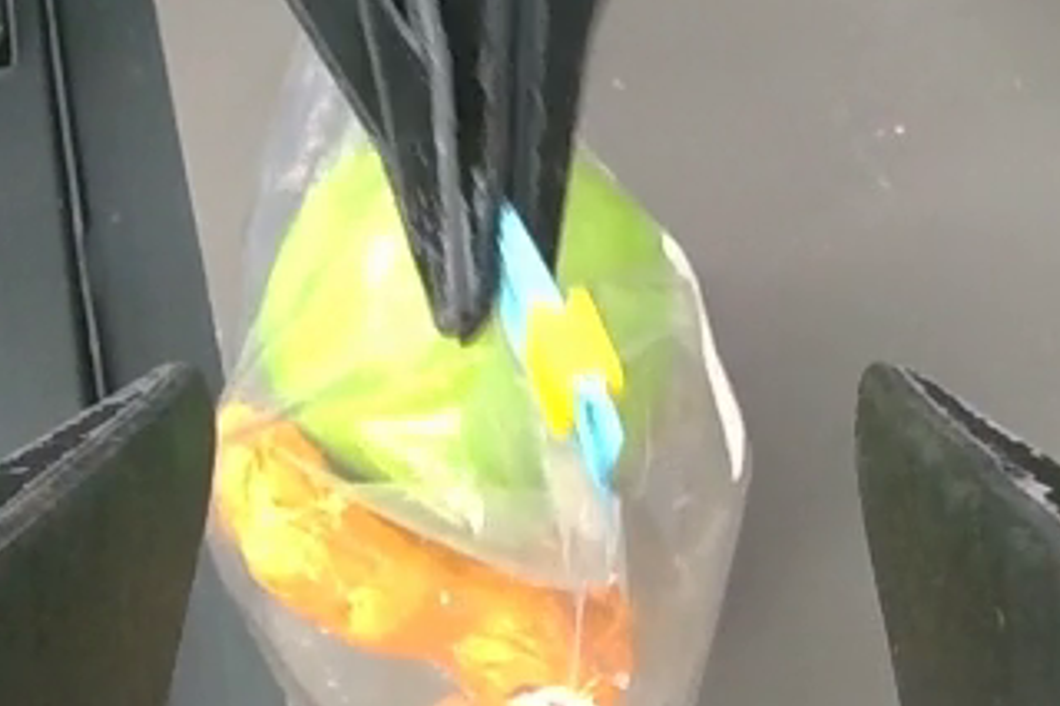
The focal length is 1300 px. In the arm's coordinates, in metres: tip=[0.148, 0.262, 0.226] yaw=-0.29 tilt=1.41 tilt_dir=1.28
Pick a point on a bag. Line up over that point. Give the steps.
Bag: at (481, 608)
Where the gripper would land: (533, 406)
Error right in the image ~ -0.009 m
Error up in the image ~ -0.004 m
Image right, in the arm's axes = (cos(yaw), sin(yaw)) = (cos(-0.29), sin(-0.29)) = (0.958, -0.286)
Image up, in the arm's axes = (-sin(yaw), cos(yaw)) = (0.286, 0.958)
Move = error right * image right + error up * image up = -0.009 * (0.958, -0.286) + (-0.004) * (0.286, 0.958) = (-0.010, -0.001) m
Goal = tip + move = (0.148, 0.262) + (-0.010, -0.001) = (0.138, 0.261) m
Distance to move = sqrt((-0.010)**2 + (-0.001)**2) = 0.010 m
Lined up before the move (within 0.02 m)? 0.010 < 0.02, so yes
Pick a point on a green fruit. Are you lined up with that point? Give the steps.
Green fruit: at (415, 409)
Where the gripper would land: (533, 406)
Error right in the image ~ -0.019 m
Error up in the image ~ 0.019 m
Image right, in the arm's axes = (cos(yaw), sin(yaw)) = (cos(-0.29), sin(-0.29)) = (0.958, -0.286)
Image up, in the arm's axes = (-sin(yaw), cos(yaw)) = (0.286, 0.958)
Move = error right * image right + error up * image up = -0.019 * (0.958, -0.286) + 0.019 * (0.286, 0.958) = (-0.013, 0.024) m
Goal = tip + move = (0.148, 0.262) + (-0.013, 0.024) = (0.135, 0.286) m
Distance to move = sqrt((-0.013)**2 + 0.024**2) = 0.027 m
Lined up (within 0.02 m)? 0.027 >= 0.02, so no
